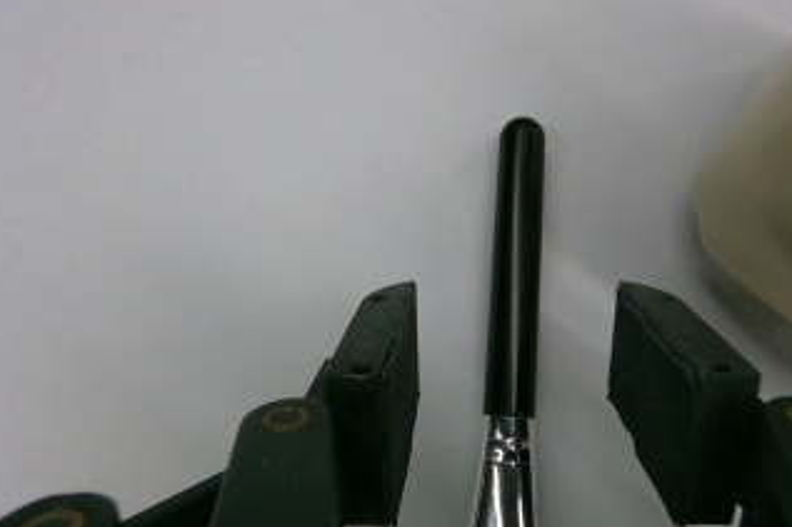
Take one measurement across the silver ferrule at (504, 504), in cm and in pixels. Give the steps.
True size ≈ 1.0 cm
Endpoints: (475, 504), (533, 504)
Size in pixels = 533 − 475 = 58 px
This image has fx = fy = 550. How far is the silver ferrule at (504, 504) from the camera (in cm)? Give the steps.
Depth = focal length × true size ÷ size in pixels = 550 × 1.0 ÷ 58 = 9.5 cm
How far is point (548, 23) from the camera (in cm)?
15.1
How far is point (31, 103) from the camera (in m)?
0.140
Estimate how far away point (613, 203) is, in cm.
14.0
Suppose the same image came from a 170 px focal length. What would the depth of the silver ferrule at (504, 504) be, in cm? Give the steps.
Depth = focal length × true size ÷ size in pixels = 170 × 1.0 ÷ 58 = 2.9 cm
